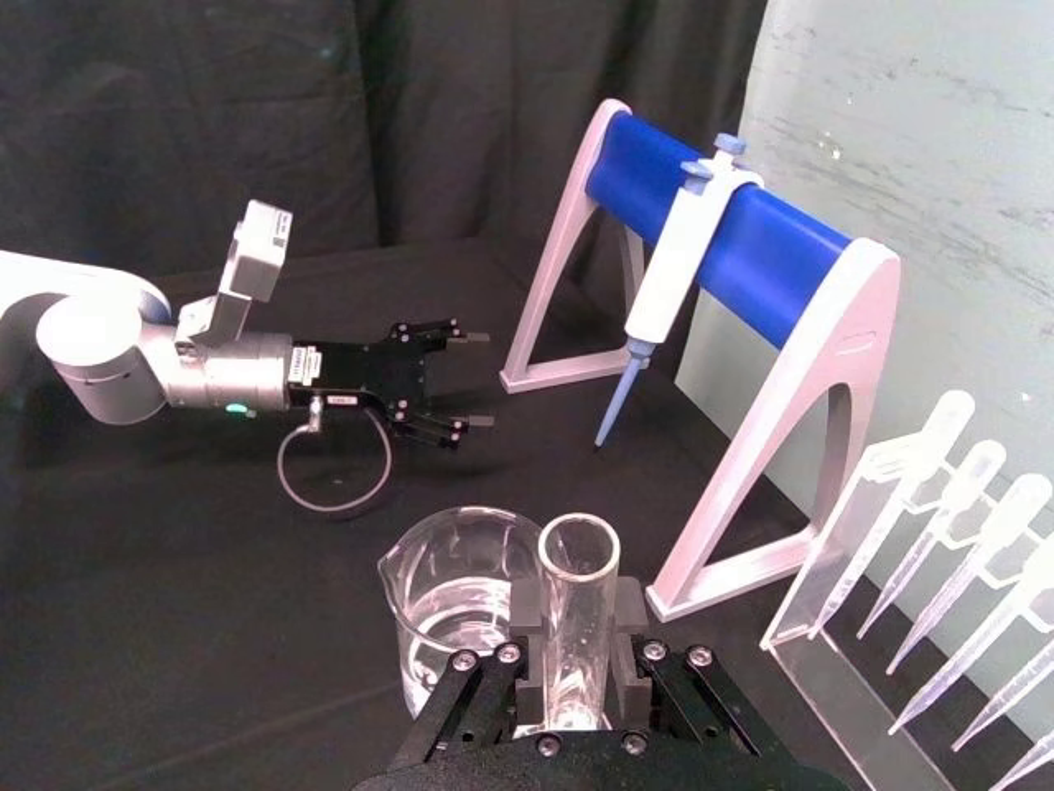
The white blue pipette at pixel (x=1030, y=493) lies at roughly 0.279 m from the camera.
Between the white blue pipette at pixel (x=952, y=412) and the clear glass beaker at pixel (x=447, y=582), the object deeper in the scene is the clear glass beaker.
